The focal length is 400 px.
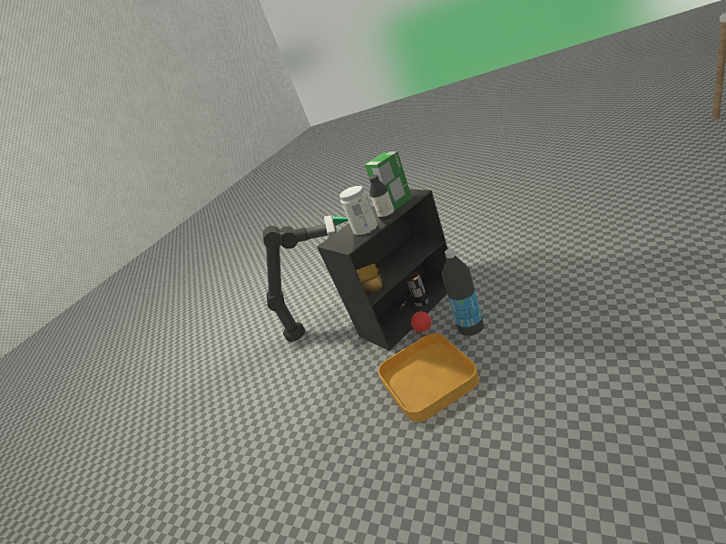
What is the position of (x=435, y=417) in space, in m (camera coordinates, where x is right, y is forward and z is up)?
(0.202, 1.115, -0.407)

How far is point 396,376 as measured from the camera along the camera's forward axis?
4.220ft

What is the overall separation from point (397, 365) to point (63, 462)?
1.326 meters

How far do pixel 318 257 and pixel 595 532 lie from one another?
1.703 meters

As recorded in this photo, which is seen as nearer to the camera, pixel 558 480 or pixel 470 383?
pixel 558 480

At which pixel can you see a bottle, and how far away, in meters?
[462, 295], 1.239 meters

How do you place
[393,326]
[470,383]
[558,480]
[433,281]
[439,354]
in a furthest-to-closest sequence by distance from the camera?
[433,281] → [393,326] → [439,354] → [470,383] → [558,480]

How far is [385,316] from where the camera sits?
61.37 inches

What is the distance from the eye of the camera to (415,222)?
60.57 inches

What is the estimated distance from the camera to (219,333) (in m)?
1.909

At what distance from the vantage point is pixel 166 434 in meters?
1.442

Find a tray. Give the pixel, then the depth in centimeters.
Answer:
(427, 376), 124.1 centimeters

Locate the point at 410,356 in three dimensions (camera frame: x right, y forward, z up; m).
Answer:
(0.160, 1.337, -0.284)

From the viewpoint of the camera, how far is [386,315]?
1.566 meters

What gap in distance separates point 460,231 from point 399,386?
36.75 inches

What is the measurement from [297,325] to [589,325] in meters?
1.057

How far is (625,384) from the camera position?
3.288 ft

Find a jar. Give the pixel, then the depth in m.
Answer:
(358, 210), 1.222 m

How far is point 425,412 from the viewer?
3.626 feet

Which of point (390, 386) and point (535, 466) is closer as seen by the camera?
point (535, 466)
